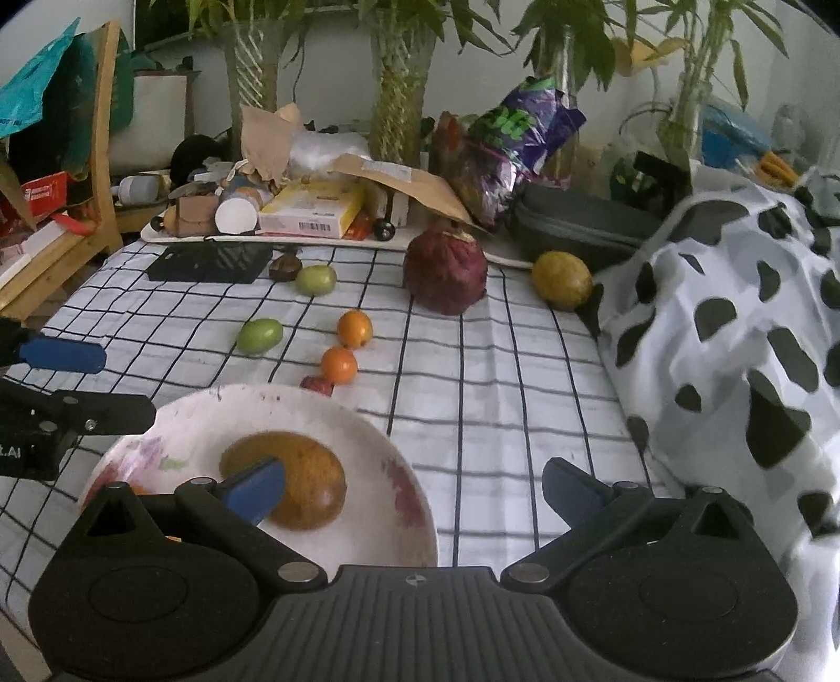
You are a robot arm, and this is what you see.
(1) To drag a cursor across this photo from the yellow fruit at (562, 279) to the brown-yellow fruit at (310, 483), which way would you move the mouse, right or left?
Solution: left
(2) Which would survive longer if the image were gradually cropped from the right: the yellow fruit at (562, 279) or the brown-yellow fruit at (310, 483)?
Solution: the brown-yellow fruit
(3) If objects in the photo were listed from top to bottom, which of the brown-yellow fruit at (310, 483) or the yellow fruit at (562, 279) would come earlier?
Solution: the yellow fruit
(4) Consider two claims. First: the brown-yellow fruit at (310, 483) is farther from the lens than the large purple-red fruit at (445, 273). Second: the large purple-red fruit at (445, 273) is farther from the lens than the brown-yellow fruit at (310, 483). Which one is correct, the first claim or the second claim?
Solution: the second claim
